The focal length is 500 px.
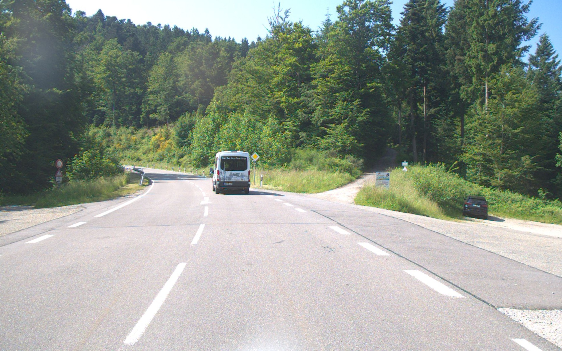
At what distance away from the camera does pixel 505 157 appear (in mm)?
49655

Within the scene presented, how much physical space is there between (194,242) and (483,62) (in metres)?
49.5

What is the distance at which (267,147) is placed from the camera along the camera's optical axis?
59179 millimetres

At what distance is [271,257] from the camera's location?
8.73m

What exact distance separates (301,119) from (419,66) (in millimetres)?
18812

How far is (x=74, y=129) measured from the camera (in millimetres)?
72146

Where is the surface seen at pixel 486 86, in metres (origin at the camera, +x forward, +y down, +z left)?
(53.11, -9.17, -22.16)

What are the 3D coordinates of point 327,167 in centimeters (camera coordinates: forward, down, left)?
(5149, -79, -479)

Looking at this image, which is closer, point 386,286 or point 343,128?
point 386,286

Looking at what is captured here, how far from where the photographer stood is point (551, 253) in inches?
427

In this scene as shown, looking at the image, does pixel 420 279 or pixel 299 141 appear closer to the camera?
pixel 420 279

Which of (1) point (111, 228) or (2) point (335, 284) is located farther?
(1) point (111, 228)

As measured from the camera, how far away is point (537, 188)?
54.2 metres

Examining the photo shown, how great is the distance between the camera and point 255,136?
6575 cm

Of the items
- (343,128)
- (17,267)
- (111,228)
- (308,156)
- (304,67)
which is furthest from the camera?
(304,67)

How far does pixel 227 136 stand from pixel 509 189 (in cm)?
3643

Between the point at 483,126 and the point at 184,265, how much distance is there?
49473 mm

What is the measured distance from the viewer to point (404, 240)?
10936 mm

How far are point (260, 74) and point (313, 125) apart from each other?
14443mm

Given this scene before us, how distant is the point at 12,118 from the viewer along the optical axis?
34.5 m

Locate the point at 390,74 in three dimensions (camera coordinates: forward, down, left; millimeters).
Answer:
(64185, -12521, -14283)

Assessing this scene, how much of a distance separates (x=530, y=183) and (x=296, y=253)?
53.8 meters

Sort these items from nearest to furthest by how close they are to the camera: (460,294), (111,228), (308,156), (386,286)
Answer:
1. (460,294)
2. (386,286)
3. (111,228)
4. (308,156)
